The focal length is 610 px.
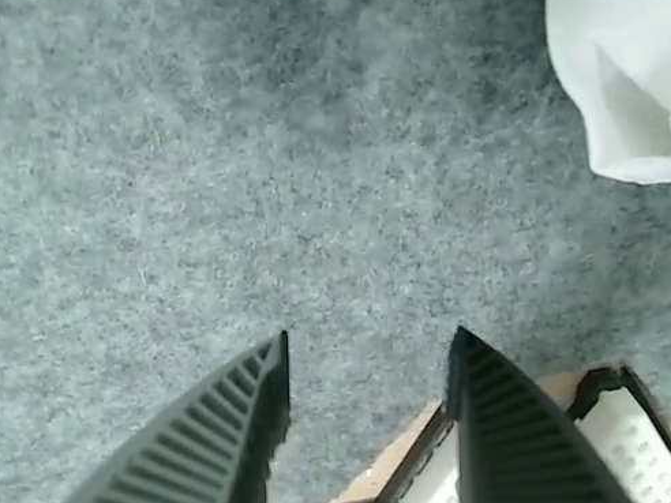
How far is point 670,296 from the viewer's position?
0.206 metres

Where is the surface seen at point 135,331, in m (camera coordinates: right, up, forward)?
(-0.059, -0.024, 0.183)

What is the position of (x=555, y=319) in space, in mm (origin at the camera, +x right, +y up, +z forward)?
(72, -22, 200)

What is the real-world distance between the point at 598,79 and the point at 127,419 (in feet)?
0.563

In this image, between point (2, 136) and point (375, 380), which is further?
point (375, 380)

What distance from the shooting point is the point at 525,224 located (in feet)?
0.590

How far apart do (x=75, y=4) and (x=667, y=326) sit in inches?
8.09

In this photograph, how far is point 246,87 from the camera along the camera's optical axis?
5.88 inches

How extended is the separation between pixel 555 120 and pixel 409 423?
110 mm

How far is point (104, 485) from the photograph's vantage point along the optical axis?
85 mm

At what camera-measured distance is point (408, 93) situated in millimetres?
155

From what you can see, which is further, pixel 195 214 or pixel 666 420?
pixel 666 420

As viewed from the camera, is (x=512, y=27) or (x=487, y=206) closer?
(x=512, y=27)

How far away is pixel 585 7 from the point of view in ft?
0.482

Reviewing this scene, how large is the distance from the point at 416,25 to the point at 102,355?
12.9 cm

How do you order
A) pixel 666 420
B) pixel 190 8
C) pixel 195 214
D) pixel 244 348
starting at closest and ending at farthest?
pixel 190 8 → pixel 195 214 → pixel 244 348 → pixel 666 420

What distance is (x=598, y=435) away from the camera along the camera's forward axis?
0.224 m

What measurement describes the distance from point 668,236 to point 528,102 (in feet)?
0.235

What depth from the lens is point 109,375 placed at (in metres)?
0.190

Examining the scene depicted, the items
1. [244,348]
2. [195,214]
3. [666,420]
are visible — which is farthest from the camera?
[666,420]

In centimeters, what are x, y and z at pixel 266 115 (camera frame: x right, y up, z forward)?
(-1.7, 3.4, 15.4)

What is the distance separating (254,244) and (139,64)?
56 mm

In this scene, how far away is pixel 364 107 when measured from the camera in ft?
0.509
